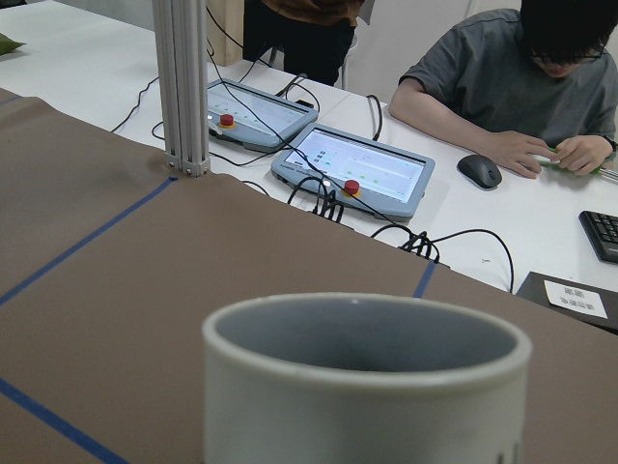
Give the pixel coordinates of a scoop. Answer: not in this picture
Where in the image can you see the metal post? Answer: <184, 87>
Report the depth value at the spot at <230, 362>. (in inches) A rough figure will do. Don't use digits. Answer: four inches
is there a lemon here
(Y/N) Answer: N
